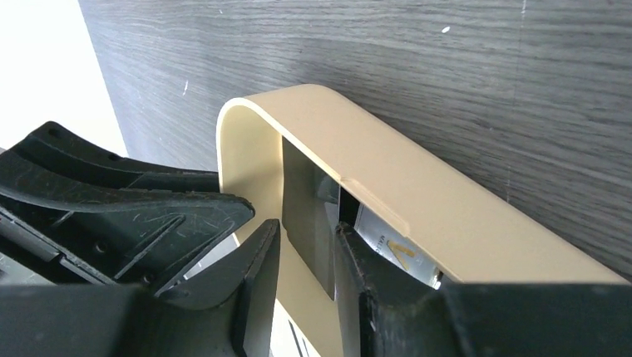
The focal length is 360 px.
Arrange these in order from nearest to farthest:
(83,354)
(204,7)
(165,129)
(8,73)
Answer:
(83,354), (204,7), (165,129), (8,73)

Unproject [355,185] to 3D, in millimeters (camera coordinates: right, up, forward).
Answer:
(12, -2, 105)

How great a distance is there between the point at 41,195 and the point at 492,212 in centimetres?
18.2

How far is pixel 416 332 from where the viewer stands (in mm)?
43

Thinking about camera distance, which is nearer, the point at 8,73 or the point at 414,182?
the point at 414,182

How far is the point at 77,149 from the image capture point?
0.19 meters

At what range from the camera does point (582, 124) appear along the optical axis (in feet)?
0.29

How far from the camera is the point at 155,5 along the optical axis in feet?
0.98

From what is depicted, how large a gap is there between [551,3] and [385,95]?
6.0 centimetres

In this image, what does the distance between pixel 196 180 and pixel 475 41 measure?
5.97 inches

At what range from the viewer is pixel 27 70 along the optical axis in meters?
0.62

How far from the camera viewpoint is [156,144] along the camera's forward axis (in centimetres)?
46.9

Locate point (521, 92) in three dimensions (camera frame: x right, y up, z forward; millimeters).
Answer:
(56, 24, 99)

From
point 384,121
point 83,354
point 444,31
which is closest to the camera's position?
point 83,354

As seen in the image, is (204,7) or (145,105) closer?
(204,7)

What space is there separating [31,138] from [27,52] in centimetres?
58.4

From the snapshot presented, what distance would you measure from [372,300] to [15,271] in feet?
0.60

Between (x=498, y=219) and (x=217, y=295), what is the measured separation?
7.8 cm

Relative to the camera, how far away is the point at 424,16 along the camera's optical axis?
4.47 inches

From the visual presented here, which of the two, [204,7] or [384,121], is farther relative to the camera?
[204,7]

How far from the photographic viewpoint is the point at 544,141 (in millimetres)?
98

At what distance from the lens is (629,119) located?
0.08 meters

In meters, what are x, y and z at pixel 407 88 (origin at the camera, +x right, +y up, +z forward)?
(0.032, 0.032, 0.128)
